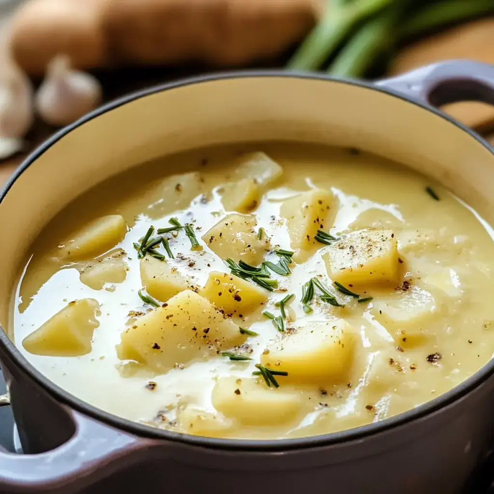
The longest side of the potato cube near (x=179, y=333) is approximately 4.2 cm.
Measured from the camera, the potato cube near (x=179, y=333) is 38.3 cm away.
